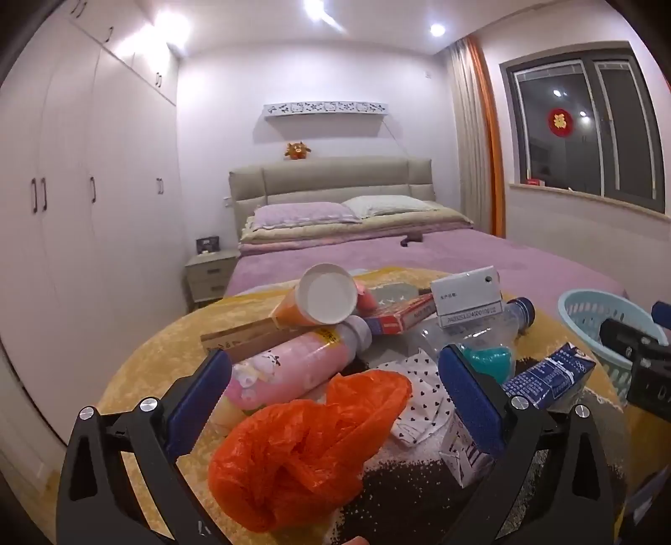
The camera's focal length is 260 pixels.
Is the point at x=529, y=154 less than 3m out from the lens?
Options: Yes | No
Yes
how far between the point at x=185, y=117 and the point at x=517, y=261
Options: 3.9m | 2.0m | 2.8m | 1.4m
2.8m
Is the point at x=517, y=261 set back farther from the camera than the point at x=250, y=207?
Options: No | Yes
No
What's the range from the camera to the point at x=230, y=261?
Options: 1.3m | 1.9m | 0.5m | 0.8m
1.9m
Please tell me the depth of the point at x=185, y=117 as seen from the camera.
Options: 1.8m | 3.8m
1.8m
How far back from the lens is the point at x=330, y=441? No need to be exact.
0.1m
